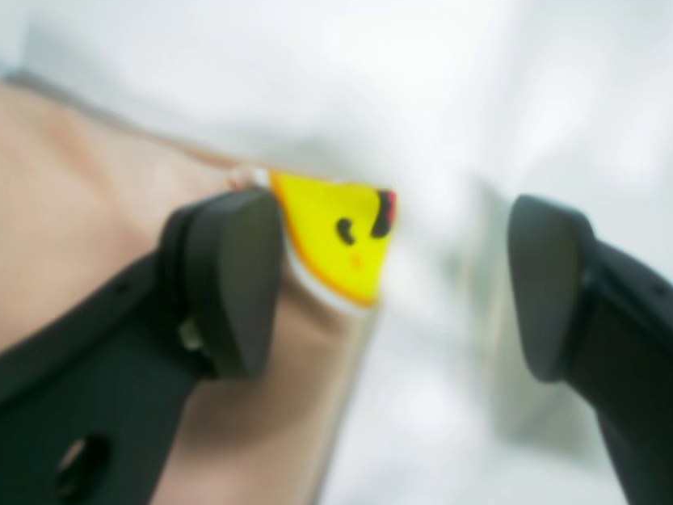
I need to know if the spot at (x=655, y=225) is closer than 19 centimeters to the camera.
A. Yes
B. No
A
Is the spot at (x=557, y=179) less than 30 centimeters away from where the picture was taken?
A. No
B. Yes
B
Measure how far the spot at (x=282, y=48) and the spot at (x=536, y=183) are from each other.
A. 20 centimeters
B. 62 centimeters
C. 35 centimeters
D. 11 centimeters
D
